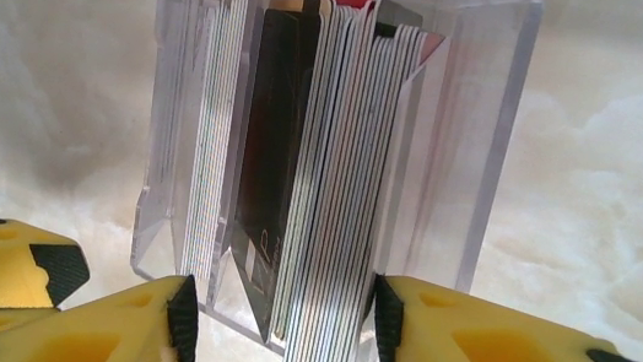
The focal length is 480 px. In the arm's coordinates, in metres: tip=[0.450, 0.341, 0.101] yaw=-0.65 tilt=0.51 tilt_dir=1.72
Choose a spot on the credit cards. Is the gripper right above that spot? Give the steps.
Credit cards: at (314, 185)
Spot straight below the gripper: (290, 294)
Gap right in the picture ≈ 0.004 m
Gap up in the picture ≈ 0.022 m
Picture right, in the arm's axes = (cos(yaw), sin(yaw)) = (cos(-0.65), sin(-0.65)) = (0.796, -0.605)
Picture up, in the arm's axes = (-sin(yaw), cos(yaw)) = (0.605, 0.796)
Move = gap right × picture right + gap up × picture up = 0.004 × (0.796, -0.605) + 0.022 × (0.605, 0.796) = (0.016, 0.015) m
Goal = tip + move = (0.450, 0.341) + (0.016, 0.015) = (0.466, 0.356) m
Distance to move = √(0.016² + 0.015²) = 0.022 m
Lined up (within 0.02 m)? 0.022 ≥ 0.02, so no
